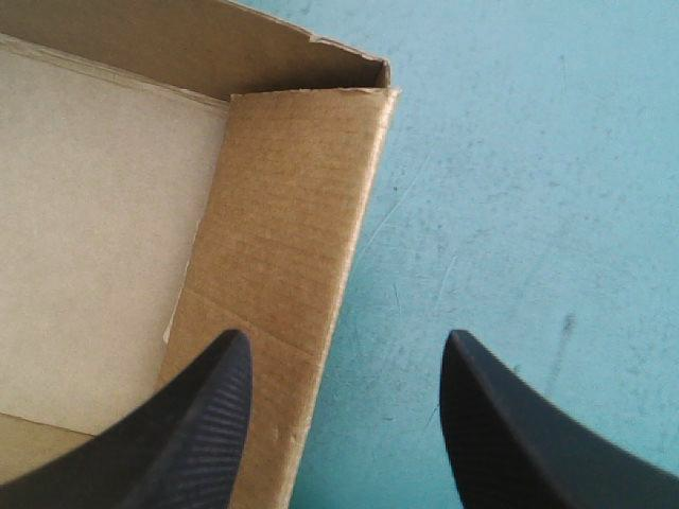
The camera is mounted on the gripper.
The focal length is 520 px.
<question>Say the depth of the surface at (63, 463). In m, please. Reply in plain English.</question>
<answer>I'd say 0.069 m.</answer>
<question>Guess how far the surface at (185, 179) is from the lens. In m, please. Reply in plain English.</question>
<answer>0.268 m from the camera.</answer>
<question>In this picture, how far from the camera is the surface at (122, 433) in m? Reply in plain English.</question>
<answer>It's about 0.078 m away.</answer>
